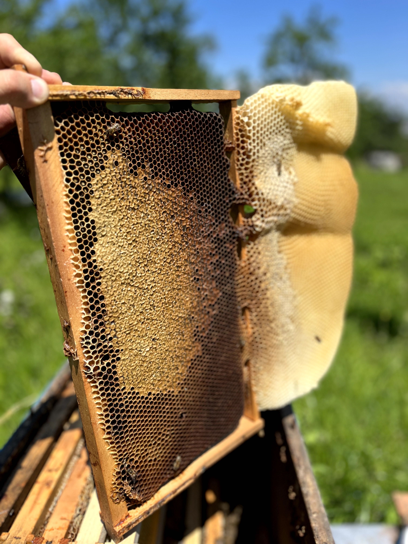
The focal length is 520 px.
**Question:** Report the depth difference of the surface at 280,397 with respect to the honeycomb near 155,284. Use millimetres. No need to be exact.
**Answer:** 180

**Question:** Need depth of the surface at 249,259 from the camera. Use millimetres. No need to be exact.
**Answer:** 700

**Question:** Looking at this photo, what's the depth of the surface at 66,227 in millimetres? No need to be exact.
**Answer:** 497

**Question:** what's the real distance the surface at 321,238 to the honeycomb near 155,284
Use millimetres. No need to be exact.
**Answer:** 315

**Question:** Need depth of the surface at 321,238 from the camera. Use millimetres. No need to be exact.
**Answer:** 785

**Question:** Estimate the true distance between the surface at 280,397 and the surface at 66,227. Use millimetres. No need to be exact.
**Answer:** 425

